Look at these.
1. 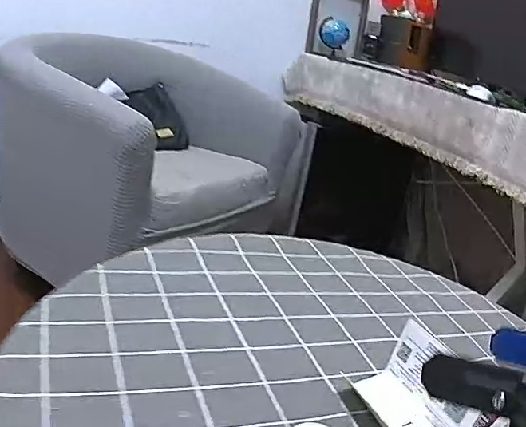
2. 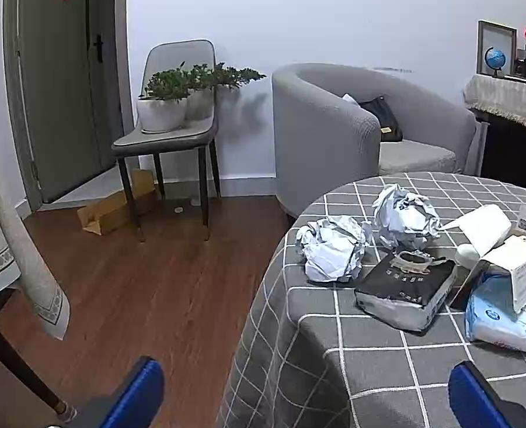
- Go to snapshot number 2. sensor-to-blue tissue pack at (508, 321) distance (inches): 7.2
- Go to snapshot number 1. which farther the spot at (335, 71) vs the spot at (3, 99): spot at (335, 71)
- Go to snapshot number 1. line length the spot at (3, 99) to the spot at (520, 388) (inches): 46.2
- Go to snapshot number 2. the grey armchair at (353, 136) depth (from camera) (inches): 38.3
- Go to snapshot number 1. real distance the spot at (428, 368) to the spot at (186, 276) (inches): 9.0
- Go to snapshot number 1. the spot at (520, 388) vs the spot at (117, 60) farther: spot at (117, 60)
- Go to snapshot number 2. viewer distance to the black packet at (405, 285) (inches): 9.0
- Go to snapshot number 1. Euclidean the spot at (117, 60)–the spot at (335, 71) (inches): 27.1
